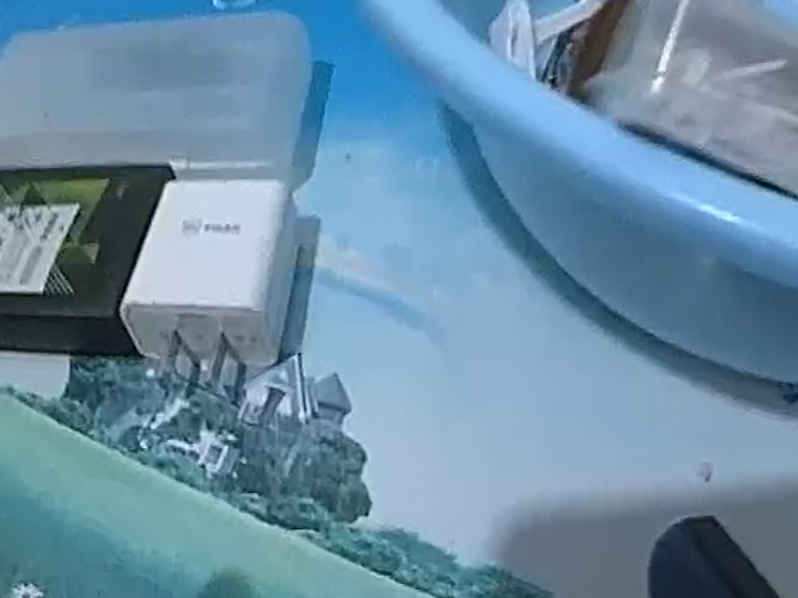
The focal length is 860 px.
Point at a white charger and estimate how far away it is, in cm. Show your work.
Pixel: (210, 279)
Edges: (204, 359), (214, 178)
Span in the image = sqrt((214 - 204)**2 + (359 - 178)**2) = 181 px
True span ~ 4.9 cm
Depth = focal length * true span / span in the image = 860 * 4.9 / 181 = 23.3 cm
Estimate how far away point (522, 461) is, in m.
0.198
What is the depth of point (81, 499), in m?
0.209
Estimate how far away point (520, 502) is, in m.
0.191
